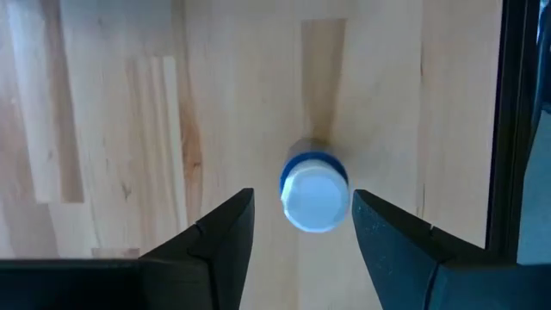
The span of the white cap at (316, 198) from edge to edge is 2.7 centimeters.
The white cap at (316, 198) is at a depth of 11.2 centimeters.
